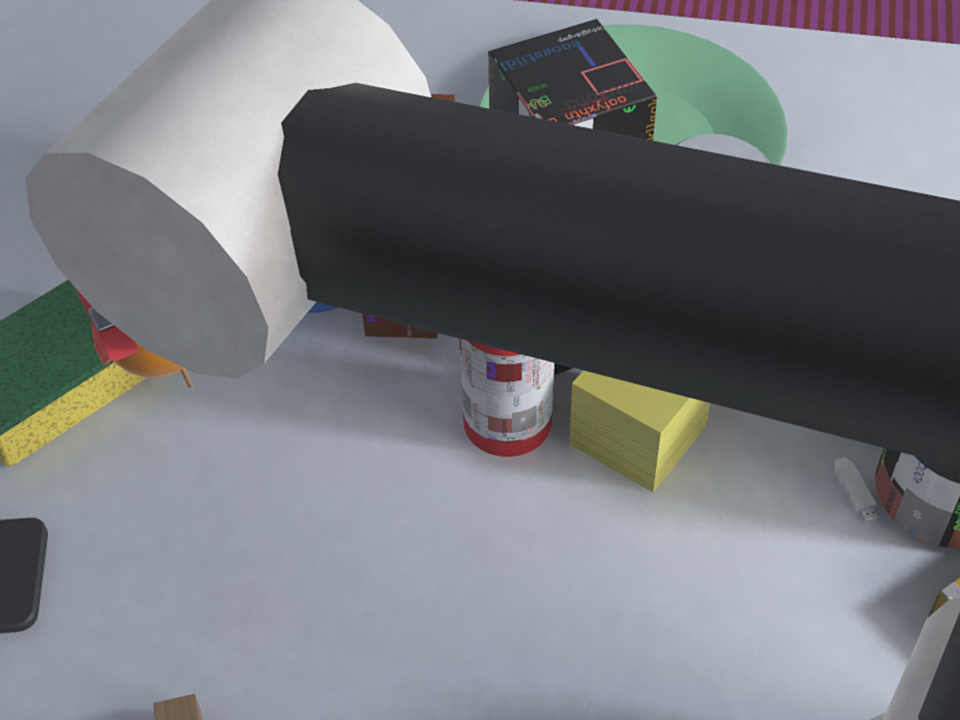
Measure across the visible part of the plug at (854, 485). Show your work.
Real size ≈ 4.1 cm
Edge pixels: (839, 458), (872, 519)
Size in pixels = √((872 - 839)² + (519 - 458)²) = 69 px
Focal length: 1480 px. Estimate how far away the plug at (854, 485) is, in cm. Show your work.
Depth = focal length · real size / size in pixels = 1480 · 4.1 / 69 = 87.9 cm
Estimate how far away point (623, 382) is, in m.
0.83
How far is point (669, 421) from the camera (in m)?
0.81
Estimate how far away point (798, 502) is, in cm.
85.0
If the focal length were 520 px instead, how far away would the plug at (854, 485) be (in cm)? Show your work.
Depth = focal length · real size / size in pixels = 520 · 4.1 / 69 = 30.9 cm
